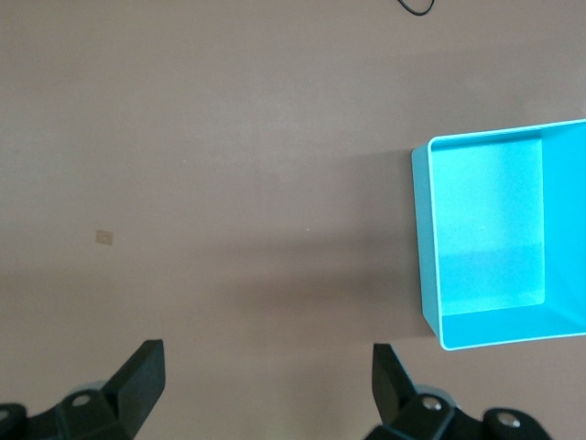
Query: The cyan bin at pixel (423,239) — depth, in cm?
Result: 58.1 cm
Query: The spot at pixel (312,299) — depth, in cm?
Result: 62.8 cm
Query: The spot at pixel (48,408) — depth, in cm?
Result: 65.2 cm
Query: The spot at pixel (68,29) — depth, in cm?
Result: 57.0 cm
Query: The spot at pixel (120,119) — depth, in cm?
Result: 58.8 cm
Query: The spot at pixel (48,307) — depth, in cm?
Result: 62.8 cm
